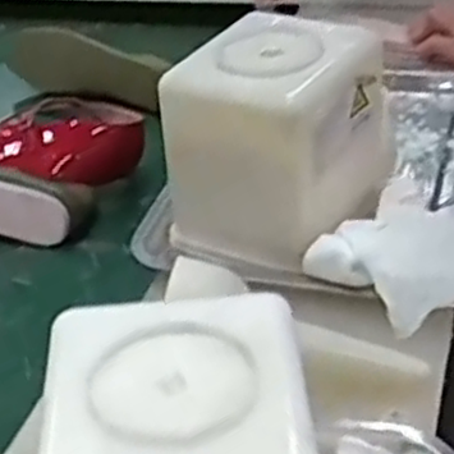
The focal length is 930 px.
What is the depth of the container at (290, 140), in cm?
77.6
